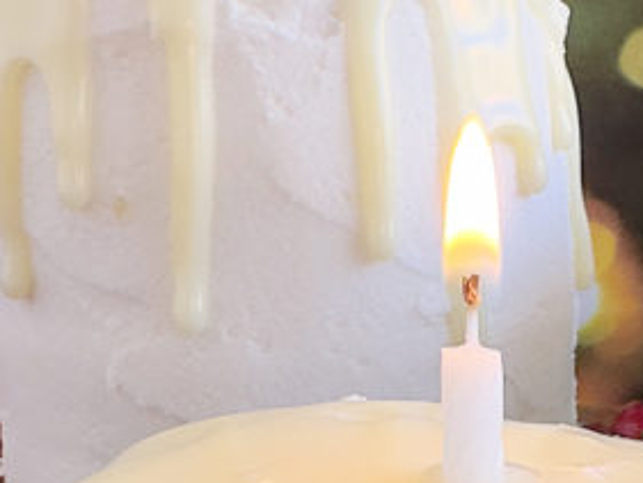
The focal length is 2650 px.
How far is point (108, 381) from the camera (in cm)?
31.5
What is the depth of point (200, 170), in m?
0.30
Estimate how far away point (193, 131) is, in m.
0.30
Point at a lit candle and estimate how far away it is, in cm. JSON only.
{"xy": [472, 358], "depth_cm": 24.4}
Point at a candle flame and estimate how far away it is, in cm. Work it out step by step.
Pixel: (472, 204)
Endpoints: (472, 120), (472, 273)
Span in the image = 273 − 120 = 153 px
Real span ≈ 1.4 cm
Depth = focal length × real span / span in the image = 2650 × 1.4 / 153 = 24.2 cm
